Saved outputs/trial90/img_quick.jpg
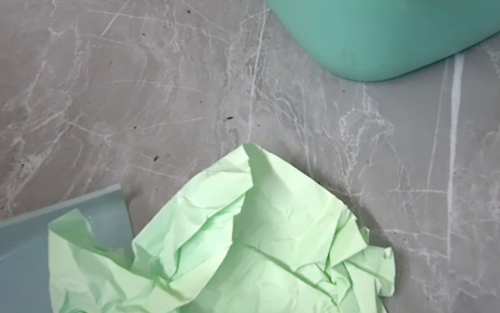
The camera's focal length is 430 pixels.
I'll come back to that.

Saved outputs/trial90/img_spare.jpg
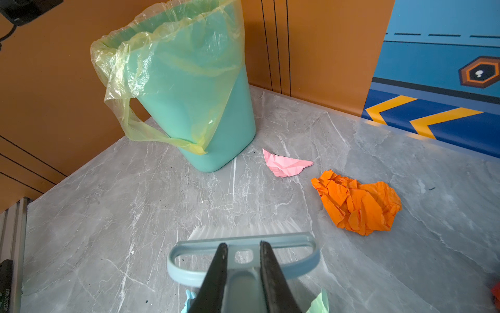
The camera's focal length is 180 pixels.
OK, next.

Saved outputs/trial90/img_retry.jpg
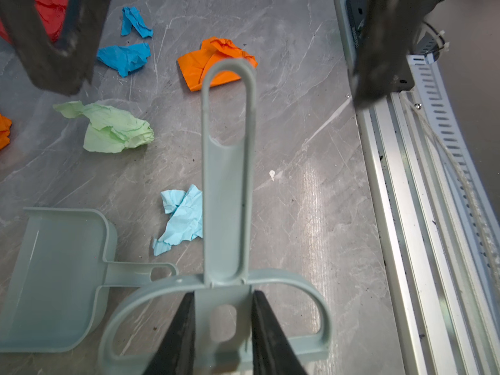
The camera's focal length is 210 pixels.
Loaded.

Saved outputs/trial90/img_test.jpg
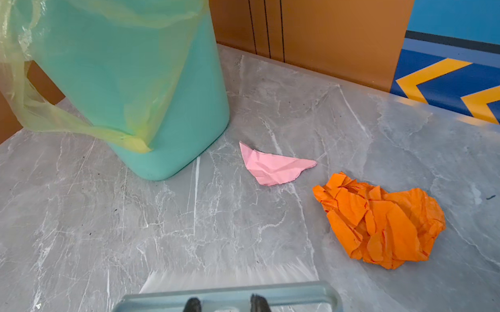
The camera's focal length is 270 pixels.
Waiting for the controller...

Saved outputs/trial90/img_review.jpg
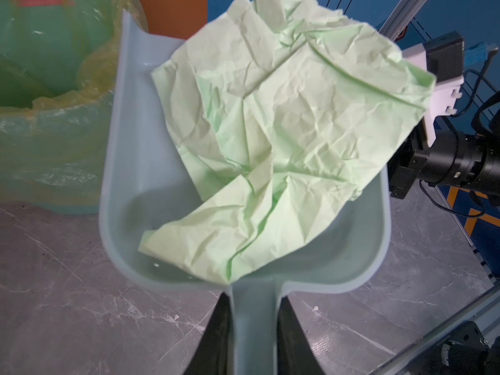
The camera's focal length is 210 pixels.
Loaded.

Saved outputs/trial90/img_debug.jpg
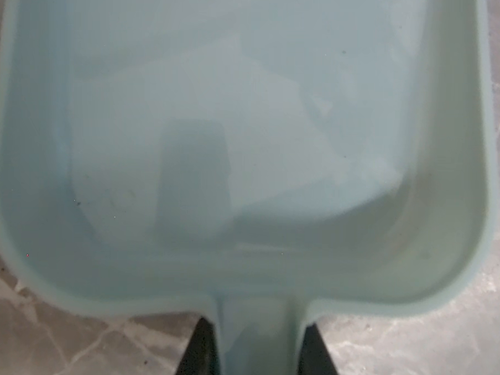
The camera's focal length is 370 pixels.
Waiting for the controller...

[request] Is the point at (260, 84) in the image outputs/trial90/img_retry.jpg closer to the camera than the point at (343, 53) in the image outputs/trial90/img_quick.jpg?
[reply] No
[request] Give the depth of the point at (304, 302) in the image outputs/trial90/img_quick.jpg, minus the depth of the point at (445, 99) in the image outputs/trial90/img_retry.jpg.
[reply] -16.4 centimeters
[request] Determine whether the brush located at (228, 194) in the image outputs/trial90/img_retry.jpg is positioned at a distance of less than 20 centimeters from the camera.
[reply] Yes
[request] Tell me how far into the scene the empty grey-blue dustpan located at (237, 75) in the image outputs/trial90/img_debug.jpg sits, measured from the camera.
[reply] 10.8 centimeters
